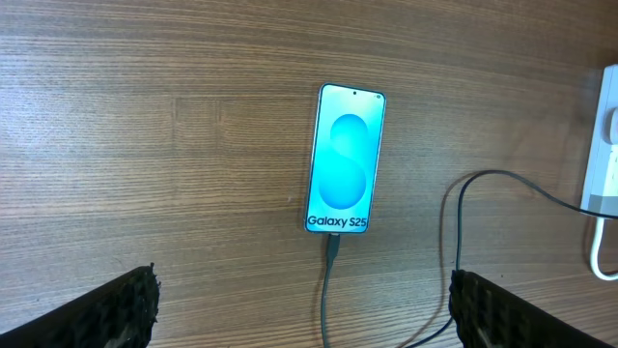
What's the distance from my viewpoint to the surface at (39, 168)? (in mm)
245 millimetres
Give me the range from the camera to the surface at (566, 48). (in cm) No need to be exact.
39 centimetres
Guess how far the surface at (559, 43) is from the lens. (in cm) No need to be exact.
39 centimetres
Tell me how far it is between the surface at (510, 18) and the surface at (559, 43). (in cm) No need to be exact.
9 centimetres
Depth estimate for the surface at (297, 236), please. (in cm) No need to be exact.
32 centimetres
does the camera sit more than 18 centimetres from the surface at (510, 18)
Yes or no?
yes
